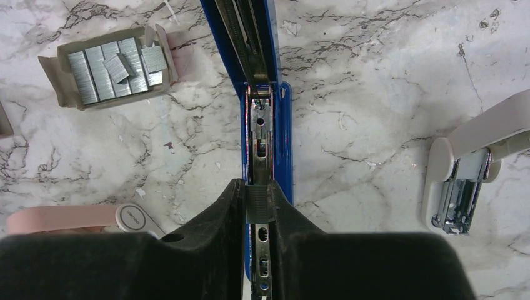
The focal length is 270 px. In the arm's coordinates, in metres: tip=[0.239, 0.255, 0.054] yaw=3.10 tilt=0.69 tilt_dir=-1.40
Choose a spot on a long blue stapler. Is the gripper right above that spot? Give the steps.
Long blue stapler: pixel (283, 144)
Spot straight below the gripper: (260, 181)
Offset right in the image ≈ 0.010 m
Offset up in the image ≈ 0.017 m
Image right, in the arm's axes = (cos(yaw), sin(yaw)) = (cos(3.10), sin(3.10)) = (-0.999, 0.042)
Image up, in the arm's axes = (-sin(yaw), cos(yaw)) = (-0.042, -0.999)
Move = offset right × image right + offset up × image up = 0.010 × (-0.999, 0.042) + 0.017 × (-0.042, -0.999) = (-0.011, -0.017) m
Target = tip + move = (0.239, 0.255) + (-0.011, -0.017) = (0.228, 0.238) m
Distance to move = √((-0.011)² + (-0.017)²) = 0.02025 m
Lined up (within 0.02 m)? 0.02025 ≥ 0.02, so no
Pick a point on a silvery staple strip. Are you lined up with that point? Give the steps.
Silvery staple strip: pixel (258, 205)
Spot straight below the gripper: (260, 181)
Offset right in the image ≈ 0.000 m
Offset up in the image ≈ -0.013 m
Image right, in the arm's axes = (cos(yaw), sin(yaw)) = (cos(3.10), sin(3.10)) = (-0.999, 0.042)
Image up, in the arm's axes = (-sin(yaw), cos(yaw)) = (-0.042, -0.999)
Move = offset right × image right + offset up × image up = 0.000 × (-0.999, 0.042) + (-0.013) × (-0.042, -0.999) = (0.001, 0.013) m
Target = tip + move = (0.239, 0.255) + (0.001, 0.013) = (0.240, 0.268) m
Distance to move = √(0.001² + 0.013²) = 0.013 m
Lined up (within 0.02 m)? 0.013 < 0.02, so yes
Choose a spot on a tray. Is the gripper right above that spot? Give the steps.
Tray: pixel (51, 78)
Spot straight below the gripper: (260, 181)
Offset right in the image ≈ -0.136 m
Offset up in the image ≈ 0.060 m
Image right, in the arm's axes = (cos(yaw), sin(yaw)) = (cos(3.10), sin(3.10)) = (-0.999, 0.042)
Image up, in the arm's axes = (-sin(yaw), cos(yaw)) = (-0.042, -0.999)
Move = offset right × image right + offset up × image up = -0.136 × (-0.999, 0.042) + 0.060 × (-0.042, -0.999) = (0.133, -0.066) m
Target = tip + move = (0.239, 0.255) + (0.133, -0.066) = (0.372, 0.189) m
Distance to move = √(0.133² + (-0.066)²) = 0.148 m
Lined up (within 0.02 m)? 0.148 ≥ 0.02, so no
